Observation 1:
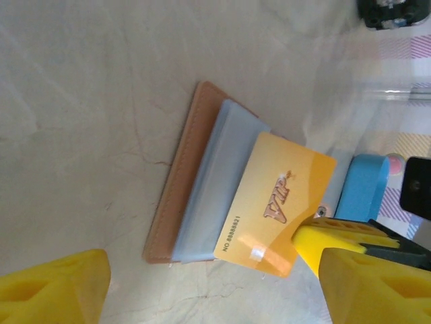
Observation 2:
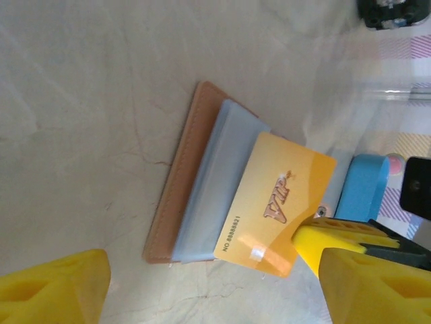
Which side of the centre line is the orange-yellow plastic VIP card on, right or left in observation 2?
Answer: right
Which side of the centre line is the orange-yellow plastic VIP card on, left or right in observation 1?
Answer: right
